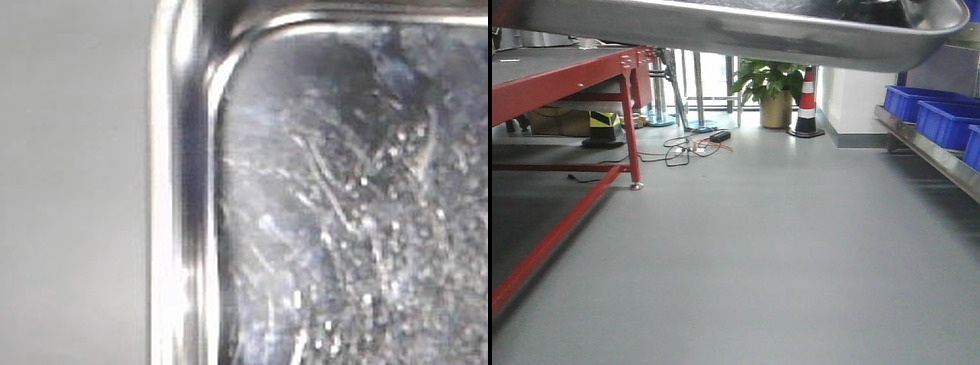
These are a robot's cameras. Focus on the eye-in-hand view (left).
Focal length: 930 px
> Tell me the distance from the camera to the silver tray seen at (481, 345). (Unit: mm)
151
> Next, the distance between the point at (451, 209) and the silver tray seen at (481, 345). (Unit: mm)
22
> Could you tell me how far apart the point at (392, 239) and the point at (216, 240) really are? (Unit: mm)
28
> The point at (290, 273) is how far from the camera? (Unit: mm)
148
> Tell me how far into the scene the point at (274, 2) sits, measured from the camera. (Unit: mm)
158
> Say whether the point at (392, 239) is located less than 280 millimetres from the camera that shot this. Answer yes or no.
yes
